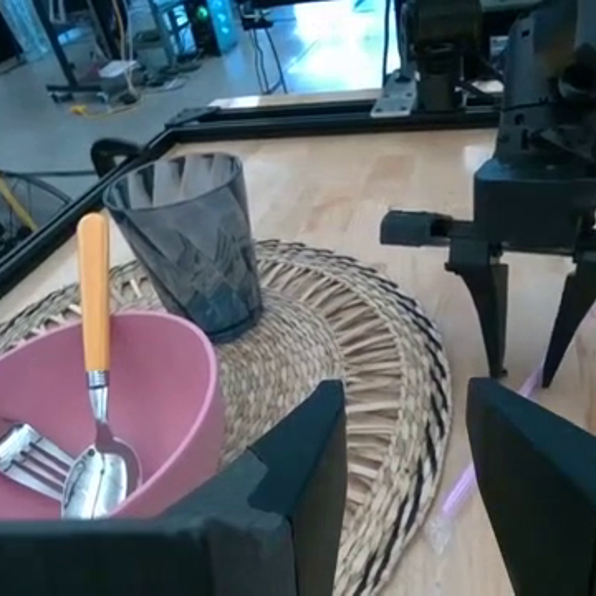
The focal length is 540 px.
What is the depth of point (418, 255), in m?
0.450
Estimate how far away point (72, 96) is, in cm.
428.7
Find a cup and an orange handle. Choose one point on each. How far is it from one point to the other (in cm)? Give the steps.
Cup: at (177, 207), depth ~ 31.5 cm
Orange handle: at (93, 229), depth ~ 31.1 cm
Difference across the image ~ 5.0 cm
Depth difference = 31.5 - 31.1 = 0.4 cm
Straight-line distance = sqrt(difference across the image**2 + depth difference**2) = sqrt(5.0**2 + 0.4**2) = 5.0 cm
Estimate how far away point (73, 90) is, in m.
4.185
